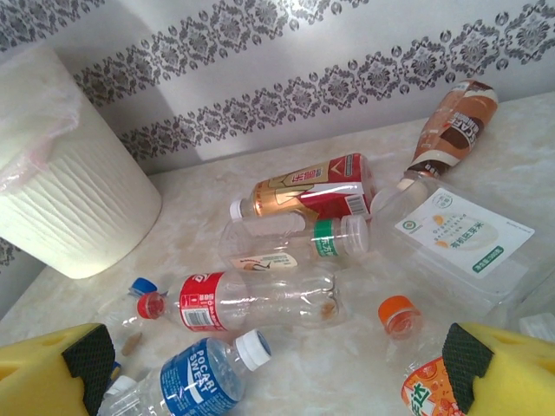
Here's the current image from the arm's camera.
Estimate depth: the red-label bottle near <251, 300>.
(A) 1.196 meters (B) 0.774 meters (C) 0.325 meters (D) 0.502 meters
(C) 0.325 meters
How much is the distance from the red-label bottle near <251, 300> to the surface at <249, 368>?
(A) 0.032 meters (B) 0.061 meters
(B) 0.061 meters
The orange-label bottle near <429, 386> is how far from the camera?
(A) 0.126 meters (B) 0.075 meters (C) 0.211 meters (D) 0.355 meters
(C) 0.211 meters
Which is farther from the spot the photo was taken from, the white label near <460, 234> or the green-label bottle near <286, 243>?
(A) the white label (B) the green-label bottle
(B) the green-label bottle
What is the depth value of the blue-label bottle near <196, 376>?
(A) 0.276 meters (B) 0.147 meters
(A) 0.276 meters
